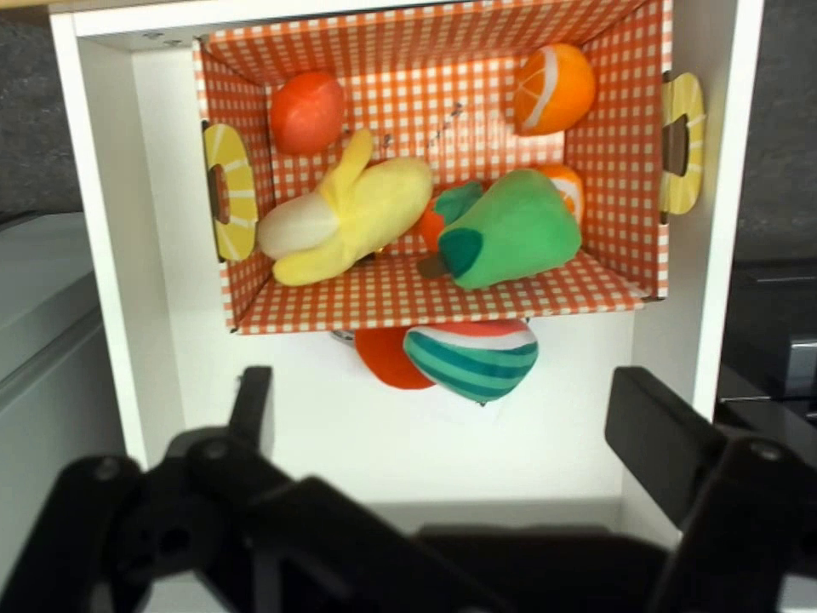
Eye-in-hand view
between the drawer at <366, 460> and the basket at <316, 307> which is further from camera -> The drawer is more distant.
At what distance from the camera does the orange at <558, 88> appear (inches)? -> About 15.3 in from the camera.
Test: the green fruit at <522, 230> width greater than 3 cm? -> yes
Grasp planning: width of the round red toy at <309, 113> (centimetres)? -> About 5.0 cm across.
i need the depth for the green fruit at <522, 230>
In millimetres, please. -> Maybe 364 mm.
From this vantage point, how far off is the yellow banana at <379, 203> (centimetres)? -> 40.9 cm from the camera.
